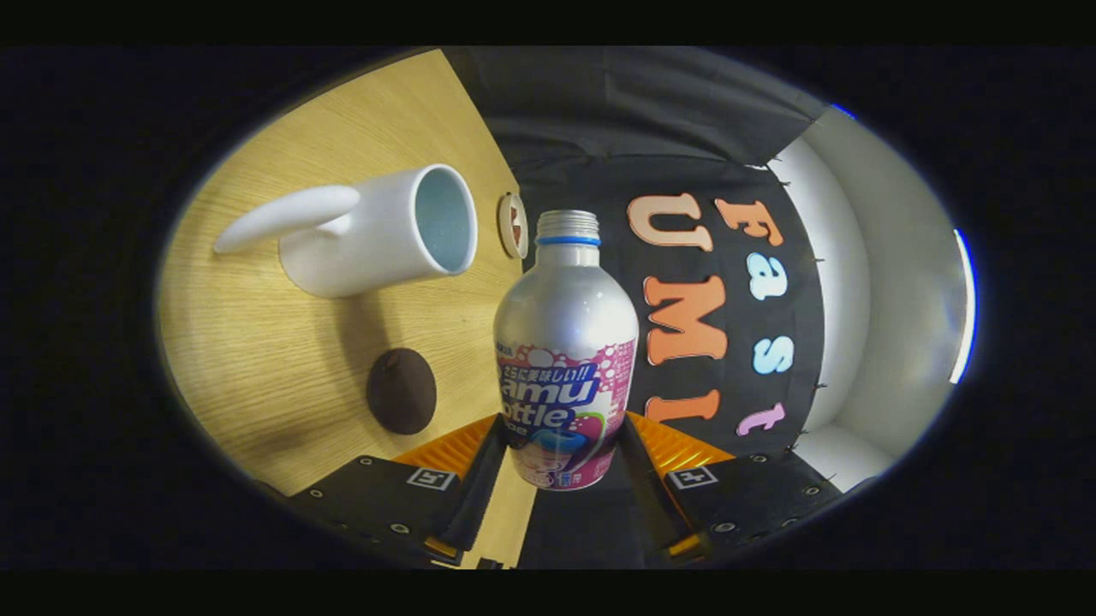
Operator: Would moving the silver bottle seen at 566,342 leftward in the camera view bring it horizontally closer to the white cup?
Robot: yes
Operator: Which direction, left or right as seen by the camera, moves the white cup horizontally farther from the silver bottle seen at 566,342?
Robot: left
